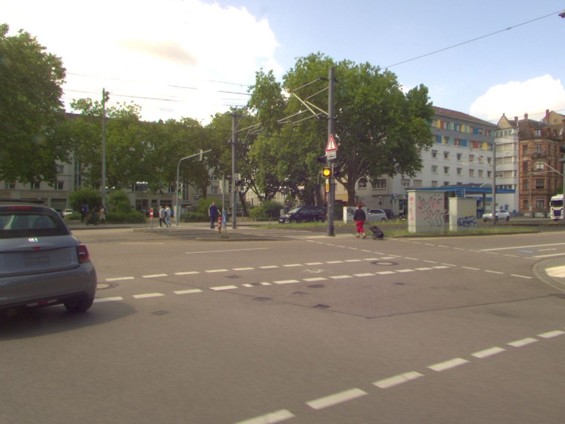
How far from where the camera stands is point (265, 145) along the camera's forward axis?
53053 millimetres

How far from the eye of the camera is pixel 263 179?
64.4 m

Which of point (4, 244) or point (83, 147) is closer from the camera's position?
point (4, 244)

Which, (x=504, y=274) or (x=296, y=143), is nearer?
(x=504, y=274)

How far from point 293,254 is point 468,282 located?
5624 millimetres

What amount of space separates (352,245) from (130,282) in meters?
9.57

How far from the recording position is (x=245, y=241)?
16.9 metres

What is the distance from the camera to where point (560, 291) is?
8.31 metres

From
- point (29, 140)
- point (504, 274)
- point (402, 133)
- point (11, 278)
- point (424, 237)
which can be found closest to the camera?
point (11, 278)

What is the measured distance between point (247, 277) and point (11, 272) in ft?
15.6

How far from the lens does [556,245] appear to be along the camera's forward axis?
18.1 m

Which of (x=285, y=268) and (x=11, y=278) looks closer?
(x=11, y=278)

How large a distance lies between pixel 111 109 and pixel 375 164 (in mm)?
46249

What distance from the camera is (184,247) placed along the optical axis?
48.7 ft

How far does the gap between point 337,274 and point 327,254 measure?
377 cm

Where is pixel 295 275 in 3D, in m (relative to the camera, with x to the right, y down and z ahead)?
(0.29, 1.34, 9.41)

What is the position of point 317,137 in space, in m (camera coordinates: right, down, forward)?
(4.06, -8.30, 48.76)

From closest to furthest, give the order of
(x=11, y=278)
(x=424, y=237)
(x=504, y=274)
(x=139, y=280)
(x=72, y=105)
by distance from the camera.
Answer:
(x=11, y=278)
(x=139, y=280)
(x=504, y=274)
(x=424, y=237)
(x=72, y=105)

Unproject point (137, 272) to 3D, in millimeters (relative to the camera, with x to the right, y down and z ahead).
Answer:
(-3199, 1282, 9627)

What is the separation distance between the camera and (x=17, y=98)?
33.9m

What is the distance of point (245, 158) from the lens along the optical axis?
237 ft

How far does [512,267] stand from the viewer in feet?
37.4

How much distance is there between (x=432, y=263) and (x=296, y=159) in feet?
134
